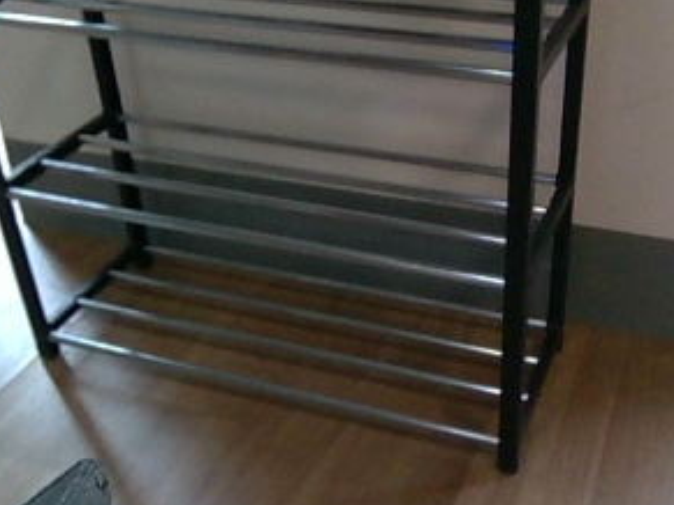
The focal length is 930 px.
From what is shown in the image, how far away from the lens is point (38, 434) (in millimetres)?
880

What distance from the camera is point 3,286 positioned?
1104 millimetres

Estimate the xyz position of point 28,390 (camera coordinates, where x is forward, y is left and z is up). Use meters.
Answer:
(0.938, 0.304, -0.137)

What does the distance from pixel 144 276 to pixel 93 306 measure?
88 mm

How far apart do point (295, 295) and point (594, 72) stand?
0.415 m

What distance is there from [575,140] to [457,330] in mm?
249

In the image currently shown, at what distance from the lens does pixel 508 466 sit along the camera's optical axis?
0.789 m

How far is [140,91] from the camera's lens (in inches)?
41.57

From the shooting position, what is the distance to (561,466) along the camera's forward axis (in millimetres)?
789

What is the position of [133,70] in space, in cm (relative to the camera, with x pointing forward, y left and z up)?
(104.4, 22.2, 19.9)

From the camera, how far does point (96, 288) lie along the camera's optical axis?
1052 millimetres

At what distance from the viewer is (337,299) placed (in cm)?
103.6

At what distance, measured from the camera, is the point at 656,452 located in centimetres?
79.4

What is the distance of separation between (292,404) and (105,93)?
416 mm

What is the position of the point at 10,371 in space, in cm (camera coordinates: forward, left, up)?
(96.6, 33.1, -12.2)

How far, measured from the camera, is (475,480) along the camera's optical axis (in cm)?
78.7
